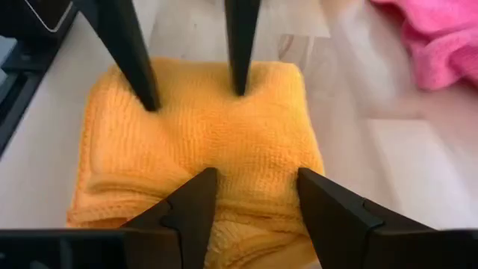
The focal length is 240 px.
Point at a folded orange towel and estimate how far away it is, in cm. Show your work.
Location: (210, 142)
Opposite edges: (79, 158), (322, 168)
Span in pixels = sqrt((322 - 79)^2 + (168 - 158)^2) = 243 px
True span: about 10.5 cm
Distance from the camera = focal length * true span / span in pixels = 240 * 10.5 / 243 = 10.4 cm
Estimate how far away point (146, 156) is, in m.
0.098
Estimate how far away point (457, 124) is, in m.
0.159
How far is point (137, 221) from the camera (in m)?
0.060
